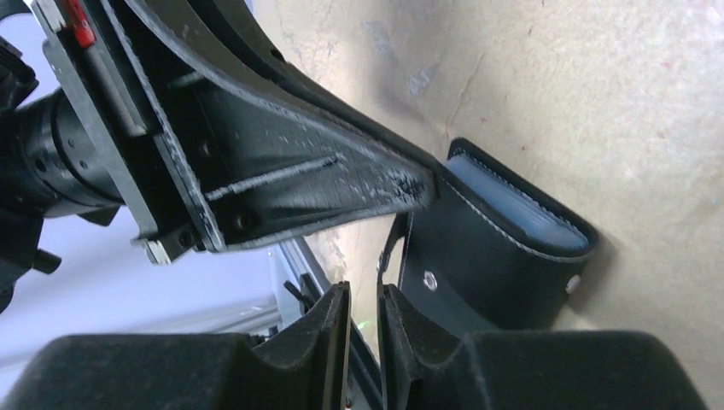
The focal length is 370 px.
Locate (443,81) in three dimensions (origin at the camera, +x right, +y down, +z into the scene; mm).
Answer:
(34, -57, 165)

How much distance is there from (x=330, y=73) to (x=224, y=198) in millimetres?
165

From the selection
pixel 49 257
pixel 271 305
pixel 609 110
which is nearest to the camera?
pixel 609 110

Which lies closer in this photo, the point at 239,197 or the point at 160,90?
the point at 160,90

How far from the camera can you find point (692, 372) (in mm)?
101

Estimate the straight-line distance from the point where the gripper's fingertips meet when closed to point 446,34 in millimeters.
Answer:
116

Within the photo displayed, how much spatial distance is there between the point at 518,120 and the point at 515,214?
35 millimetres

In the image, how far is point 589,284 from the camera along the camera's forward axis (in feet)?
0.405

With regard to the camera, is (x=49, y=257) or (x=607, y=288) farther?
(x=49, y=257)

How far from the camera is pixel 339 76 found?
10.17 inches

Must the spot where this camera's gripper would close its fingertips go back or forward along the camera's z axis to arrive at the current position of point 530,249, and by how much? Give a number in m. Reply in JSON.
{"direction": "back", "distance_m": 0.032}

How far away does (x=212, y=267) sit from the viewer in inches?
26.18

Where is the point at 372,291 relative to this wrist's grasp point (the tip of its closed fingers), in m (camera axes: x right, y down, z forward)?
(0.006, 0.031, 0.155)

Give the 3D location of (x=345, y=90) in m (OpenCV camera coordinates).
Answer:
(-0.016, -0.082, 0.256)

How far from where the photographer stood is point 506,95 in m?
0.136

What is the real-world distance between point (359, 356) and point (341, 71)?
0.856 feet

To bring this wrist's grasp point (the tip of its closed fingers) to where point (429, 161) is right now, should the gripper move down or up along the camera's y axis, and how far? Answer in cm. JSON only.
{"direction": "up", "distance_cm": 5.3}

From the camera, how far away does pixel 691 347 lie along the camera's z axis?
10.0 cm

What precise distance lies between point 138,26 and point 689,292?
0.180 meters

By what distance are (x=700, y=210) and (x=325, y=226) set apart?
0.108 meters

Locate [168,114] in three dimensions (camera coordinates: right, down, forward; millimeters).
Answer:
(-66, -31, 122)

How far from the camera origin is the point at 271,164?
136 mm

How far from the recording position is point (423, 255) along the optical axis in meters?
0.168

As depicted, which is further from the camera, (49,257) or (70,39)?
(49,257)

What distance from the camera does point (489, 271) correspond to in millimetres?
131

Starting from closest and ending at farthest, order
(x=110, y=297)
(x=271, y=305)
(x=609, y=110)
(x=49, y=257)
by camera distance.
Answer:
(x=609, y=110) < (x=49, y=257) < (x=110, y=297) < (x=271, y=305)

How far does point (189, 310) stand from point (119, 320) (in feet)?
0.370
